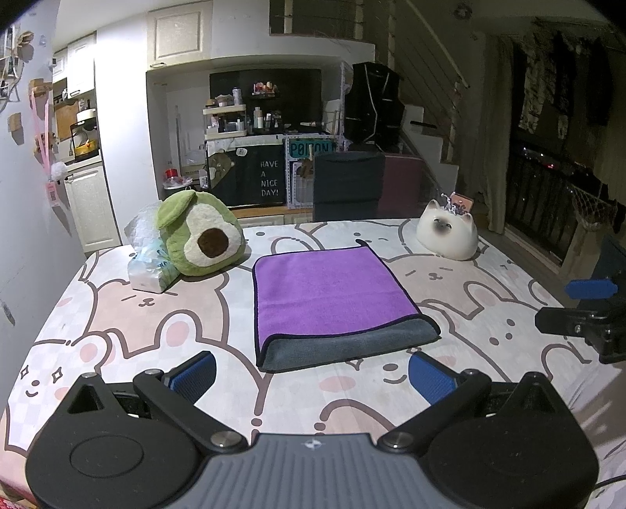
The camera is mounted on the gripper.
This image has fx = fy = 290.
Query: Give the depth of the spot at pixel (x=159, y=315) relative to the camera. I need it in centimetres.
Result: 50.1 cm.
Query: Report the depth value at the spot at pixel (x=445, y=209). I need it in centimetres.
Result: 69.2 cm.
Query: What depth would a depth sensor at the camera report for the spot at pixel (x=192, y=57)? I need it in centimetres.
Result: 144.8 cm.
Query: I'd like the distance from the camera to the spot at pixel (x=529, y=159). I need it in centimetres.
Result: 219.1 cm.
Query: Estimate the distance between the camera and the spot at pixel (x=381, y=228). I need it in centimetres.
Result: 83.4 cm.
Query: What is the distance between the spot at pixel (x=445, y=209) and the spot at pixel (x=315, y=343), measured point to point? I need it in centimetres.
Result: 51.7 cm.
